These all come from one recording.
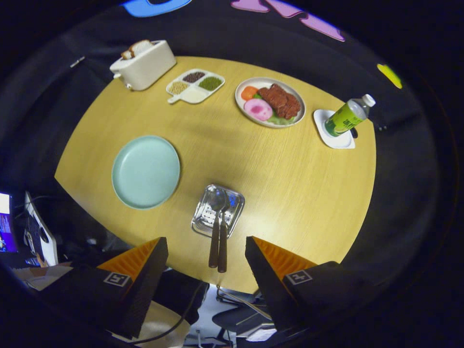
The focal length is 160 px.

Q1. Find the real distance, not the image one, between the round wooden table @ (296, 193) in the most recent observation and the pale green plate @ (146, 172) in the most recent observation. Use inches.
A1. 14.6 inches

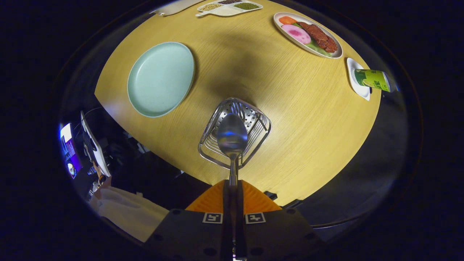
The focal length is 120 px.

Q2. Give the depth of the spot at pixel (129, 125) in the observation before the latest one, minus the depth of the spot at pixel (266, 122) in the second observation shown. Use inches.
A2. 6.5 inches

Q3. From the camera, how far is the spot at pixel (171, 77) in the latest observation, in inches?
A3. 8.0 inches

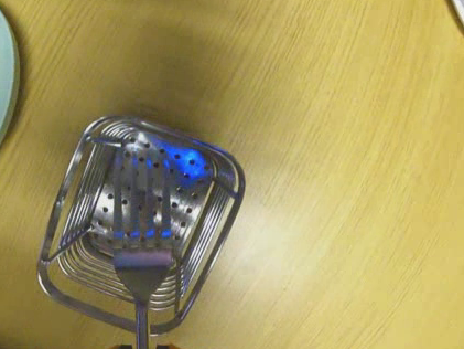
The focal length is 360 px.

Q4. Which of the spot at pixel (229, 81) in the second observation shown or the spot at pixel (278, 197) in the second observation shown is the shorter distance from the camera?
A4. the spot at pixel (229, 81) in the second observation shown

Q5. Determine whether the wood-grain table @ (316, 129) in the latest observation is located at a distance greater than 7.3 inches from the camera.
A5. yes

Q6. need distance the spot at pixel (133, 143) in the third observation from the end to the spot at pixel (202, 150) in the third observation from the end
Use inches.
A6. 7.5 inches

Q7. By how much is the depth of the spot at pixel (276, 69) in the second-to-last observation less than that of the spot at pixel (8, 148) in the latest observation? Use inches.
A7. 1.3 inches

